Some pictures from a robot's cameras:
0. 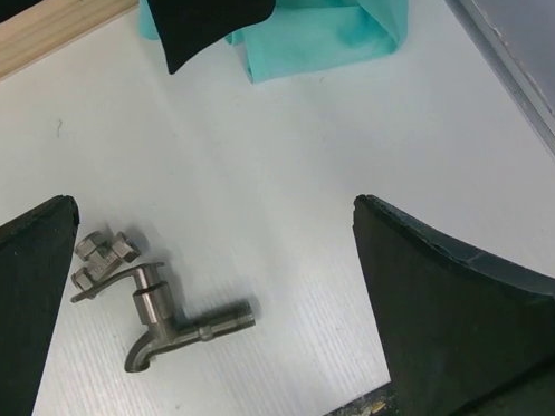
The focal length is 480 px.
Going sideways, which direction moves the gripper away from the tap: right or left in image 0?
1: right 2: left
1
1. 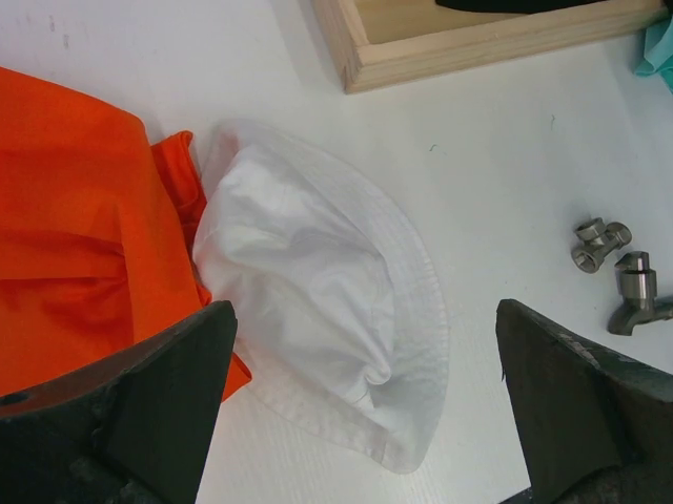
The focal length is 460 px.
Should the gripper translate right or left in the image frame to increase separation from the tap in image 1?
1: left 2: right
1
